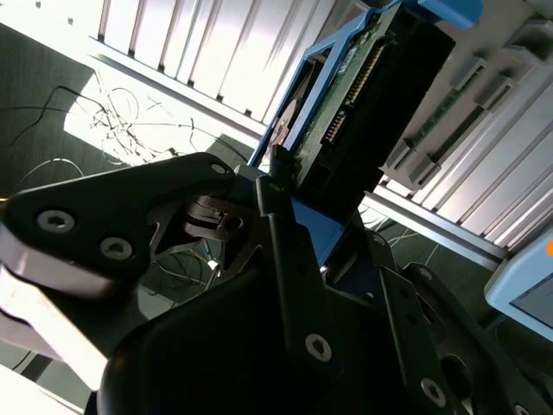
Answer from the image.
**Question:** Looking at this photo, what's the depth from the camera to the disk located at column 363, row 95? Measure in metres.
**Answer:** roughly 0.120 metres

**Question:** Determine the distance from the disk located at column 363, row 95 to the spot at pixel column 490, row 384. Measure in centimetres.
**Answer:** roughly 9.6 centimetres

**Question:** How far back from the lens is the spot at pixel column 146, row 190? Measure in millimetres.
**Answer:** roughly 89 millimetres

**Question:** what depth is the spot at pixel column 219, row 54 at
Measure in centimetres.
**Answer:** roughly 40.3 centimetres

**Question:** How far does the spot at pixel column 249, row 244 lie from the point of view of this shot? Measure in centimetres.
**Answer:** roughly 10.3 centimetres

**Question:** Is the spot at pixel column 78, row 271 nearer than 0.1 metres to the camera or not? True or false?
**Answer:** true

